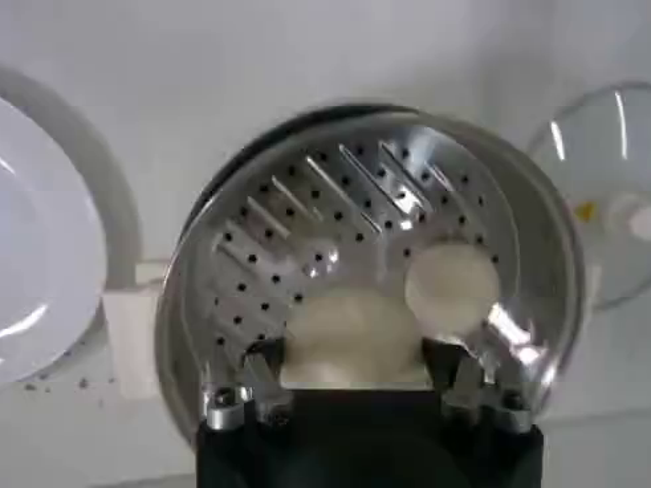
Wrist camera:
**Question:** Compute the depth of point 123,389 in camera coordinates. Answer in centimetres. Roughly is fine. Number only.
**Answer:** 31

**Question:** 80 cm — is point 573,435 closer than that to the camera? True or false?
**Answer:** True

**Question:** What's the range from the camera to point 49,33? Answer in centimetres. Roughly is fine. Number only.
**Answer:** 39

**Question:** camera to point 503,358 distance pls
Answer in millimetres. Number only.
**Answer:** 365

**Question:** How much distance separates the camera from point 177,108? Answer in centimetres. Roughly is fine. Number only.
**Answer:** 44

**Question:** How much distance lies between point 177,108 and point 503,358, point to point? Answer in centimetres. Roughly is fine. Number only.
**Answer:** 38

